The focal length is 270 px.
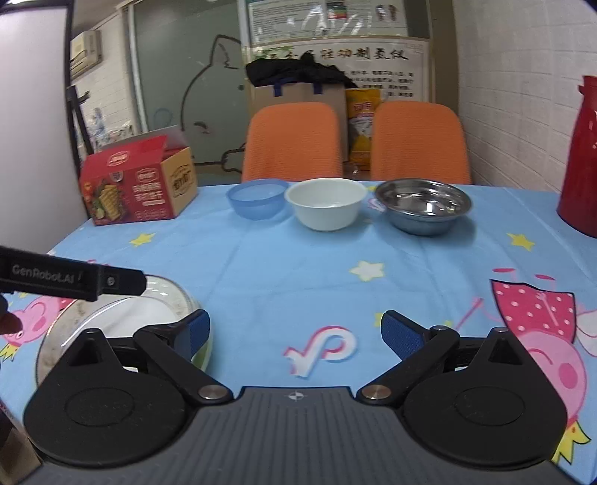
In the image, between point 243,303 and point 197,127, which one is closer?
point 243,303

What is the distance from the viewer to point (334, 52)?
3.671ft

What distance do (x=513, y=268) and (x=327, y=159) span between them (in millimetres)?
719

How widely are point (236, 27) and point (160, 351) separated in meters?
1.602

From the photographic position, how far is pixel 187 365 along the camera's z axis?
65mm

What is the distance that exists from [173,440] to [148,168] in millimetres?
480

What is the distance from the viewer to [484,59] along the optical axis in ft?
2.388

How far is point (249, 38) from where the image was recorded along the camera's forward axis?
1133 millimetres

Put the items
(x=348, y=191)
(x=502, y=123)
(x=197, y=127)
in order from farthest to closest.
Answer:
1. (x=197, y=127)
2. (x=502, y=123)
3. (x=348, y=191)

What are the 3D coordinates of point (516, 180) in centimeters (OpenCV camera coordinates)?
(71.7, -20.9, 69.1)

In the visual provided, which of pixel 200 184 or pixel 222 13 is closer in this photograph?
pixel 222 13

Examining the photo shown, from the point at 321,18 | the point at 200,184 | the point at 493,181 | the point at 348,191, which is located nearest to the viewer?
the point at 348,191

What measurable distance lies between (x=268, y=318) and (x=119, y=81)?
2010 mm

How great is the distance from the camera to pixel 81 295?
4.02 inches

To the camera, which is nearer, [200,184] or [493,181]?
[493,181]

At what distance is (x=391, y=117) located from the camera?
2.829 ft

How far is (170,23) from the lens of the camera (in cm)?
113.5

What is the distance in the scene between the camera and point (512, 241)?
311 mm

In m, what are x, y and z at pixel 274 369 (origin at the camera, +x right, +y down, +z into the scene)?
(-0.018, 0.099, 0.204)

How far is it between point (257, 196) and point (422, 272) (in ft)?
0.972

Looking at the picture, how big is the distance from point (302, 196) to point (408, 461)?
0.400 m

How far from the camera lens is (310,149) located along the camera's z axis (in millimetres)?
906

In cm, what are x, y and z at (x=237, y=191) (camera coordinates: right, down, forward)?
(-10.0, -8.7, 45.5)
